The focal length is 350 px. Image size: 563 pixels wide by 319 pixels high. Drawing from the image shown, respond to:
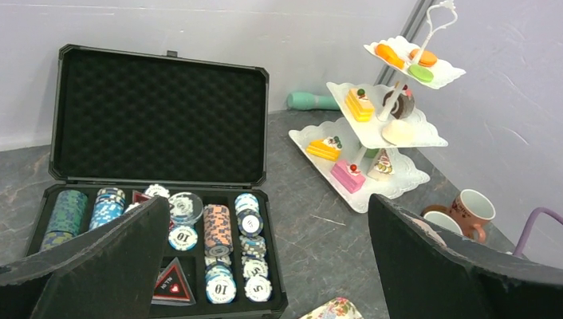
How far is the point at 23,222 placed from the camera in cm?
49.1

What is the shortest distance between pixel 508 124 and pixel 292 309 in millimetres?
603

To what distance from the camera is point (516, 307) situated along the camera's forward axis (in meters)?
0.06

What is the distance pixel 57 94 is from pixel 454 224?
2.215 ft

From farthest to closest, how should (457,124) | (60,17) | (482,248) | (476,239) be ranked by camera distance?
(457,124), (476,239), (60,17), (482,248)

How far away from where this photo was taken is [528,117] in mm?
712

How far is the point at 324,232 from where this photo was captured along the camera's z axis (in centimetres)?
62.7

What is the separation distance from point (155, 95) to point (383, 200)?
50.9 centimetres

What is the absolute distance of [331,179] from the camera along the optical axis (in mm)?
711

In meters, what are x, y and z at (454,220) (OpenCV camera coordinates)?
(0.321, 0.113, 0.644)

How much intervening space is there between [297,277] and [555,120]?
58.2 cm

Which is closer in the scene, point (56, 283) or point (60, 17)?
point (56, 283)

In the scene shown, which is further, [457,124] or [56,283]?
[457,124]

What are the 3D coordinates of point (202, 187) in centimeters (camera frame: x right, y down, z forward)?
(-13.0, 4.7, 56.4)

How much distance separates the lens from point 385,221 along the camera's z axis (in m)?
0.13

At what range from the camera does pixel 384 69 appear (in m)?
0.97

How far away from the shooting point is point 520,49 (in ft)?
2.31

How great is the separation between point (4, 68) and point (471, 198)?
832mm

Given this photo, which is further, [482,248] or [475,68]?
[475,68]

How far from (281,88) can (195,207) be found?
419 mm

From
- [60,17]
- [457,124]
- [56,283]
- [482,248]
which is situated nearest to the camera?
[56,283]

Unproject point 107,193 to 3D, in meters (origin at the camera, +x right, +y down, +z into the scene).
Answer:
(-0.252, 0.049, 0.488)

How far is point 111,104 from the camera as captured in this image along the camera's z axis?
1.772 feet
